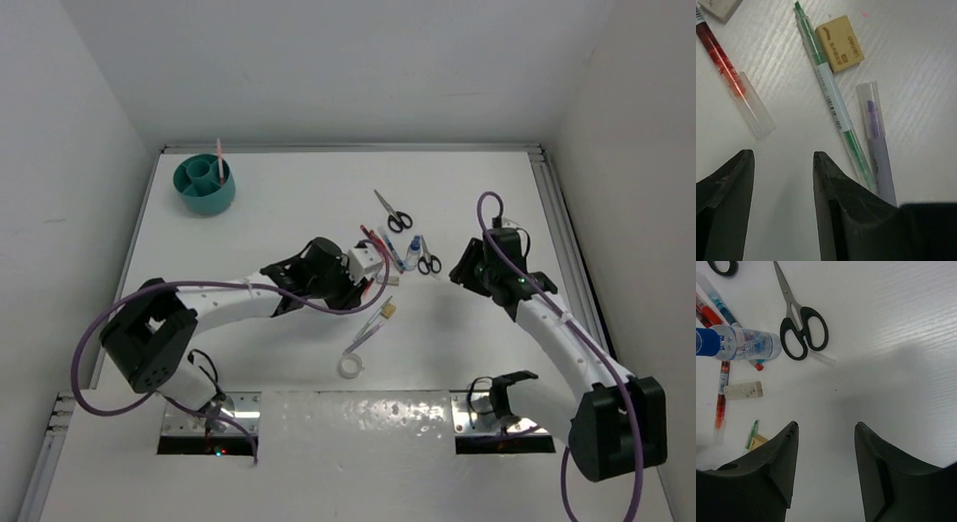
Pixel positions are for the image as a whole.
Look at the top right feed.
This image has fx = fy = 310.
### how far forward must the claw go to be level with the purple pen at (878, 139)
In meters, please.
0.044

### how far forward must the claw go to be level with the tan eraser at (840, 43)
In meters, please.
0.086

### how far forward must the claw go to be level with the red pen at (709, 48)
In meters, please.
0.082

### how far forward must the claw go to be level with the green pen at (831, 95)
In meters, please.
0.064

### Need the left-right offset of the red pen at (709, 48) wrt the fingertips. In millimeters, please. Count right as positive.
-48

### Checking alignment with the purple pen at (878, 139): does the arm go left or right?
right

